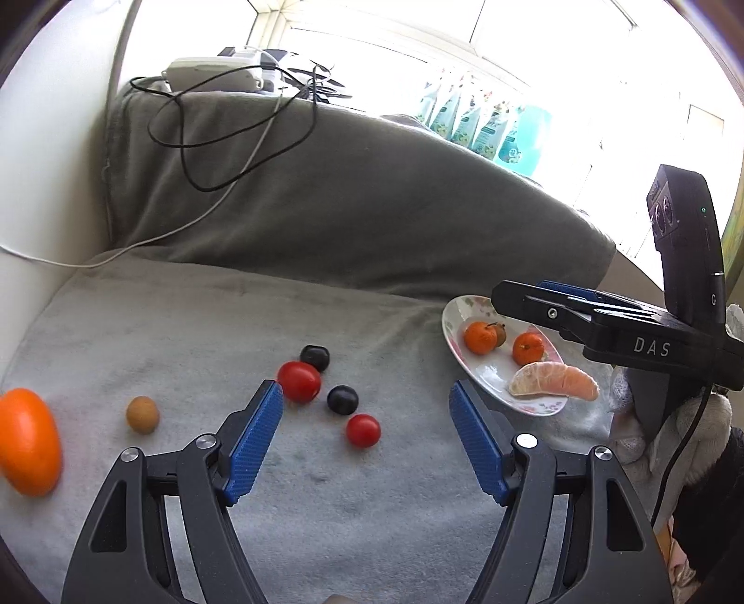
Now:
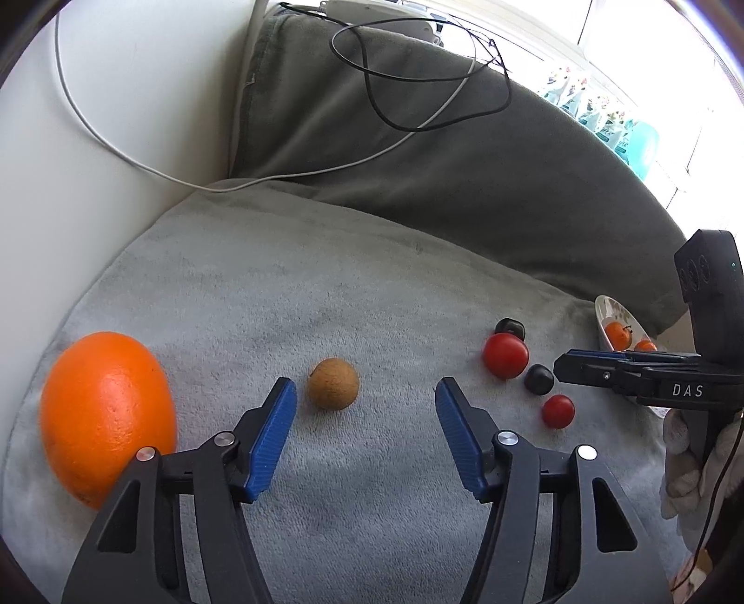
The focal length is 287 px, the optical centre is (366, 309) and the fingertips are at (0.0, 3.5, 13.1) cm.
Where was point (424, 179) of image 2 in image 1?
[251, 223]
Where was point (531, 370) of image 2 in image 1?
[331, 393]
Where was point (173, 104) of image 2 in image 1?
[49, 204]
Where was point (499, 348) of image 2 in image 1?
[289, 377]
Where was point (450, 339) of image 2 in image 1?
[249, 372]
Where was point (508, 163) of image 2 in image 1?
[326, 189]
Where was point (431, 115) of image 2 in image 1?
[246, 163]
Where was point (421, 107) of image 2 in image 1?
[237, 158]
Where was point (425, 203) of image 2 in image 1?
[254, 245]
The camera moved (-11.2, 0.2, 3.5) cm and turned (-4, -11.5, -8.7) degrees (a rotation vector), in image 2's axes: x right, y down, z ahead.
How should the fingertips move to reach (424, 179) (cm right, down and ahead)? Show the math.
Same point in image 1: (251, 223)
Lens distortion: too large to triangulate
Estimated depth ≈ 27.1 cm
Right of the camera ≈ 6.0 cm
Down from the camera ≈ -13.5 cm
Offset = (right, down, depth) - fingertips = (6.0, -13.5, 27.1) - (0.0, 3.5, 13.1) = (6.0, -17.0, 14.0) cm
Is that point where the fingertips would close? no
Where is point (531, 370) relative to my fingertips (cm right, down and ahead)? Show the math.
Same point in image 1: (331, 393)
Lens distortion: too large to triangulate
Estimated depth ≈ 17.9 cm
Right of the camera ≈ 11.9 cm
Down from the camera ≈ 4.5 cm
Offset = (right, down, depth) - fingertips = (11.9, 4.5, 17.9) - (0.0, 3.5, 13.1) = (11.9, 1.0, 4.8) cm
Is that point where the fingertips would close? no
